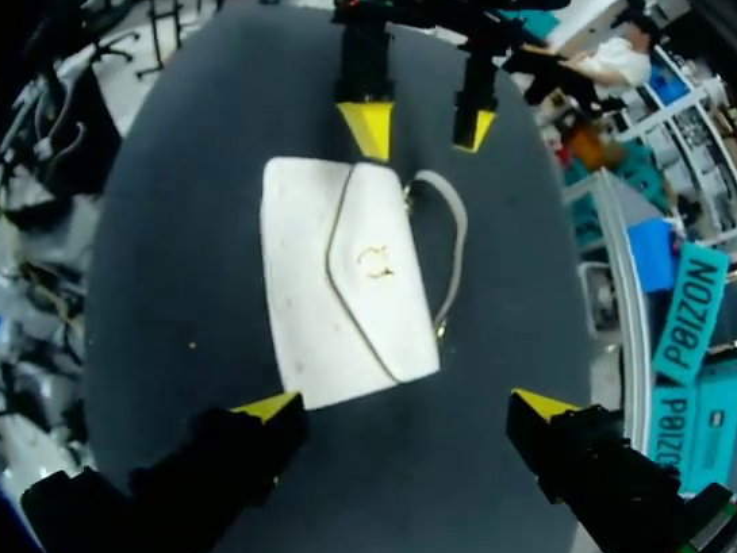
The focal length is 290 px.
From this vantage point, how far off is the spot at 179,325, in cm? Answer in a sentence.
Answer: The spot at 179,325 sits about 22.0cm away.
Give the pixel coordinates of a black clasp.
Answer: I don't see a black clasp.
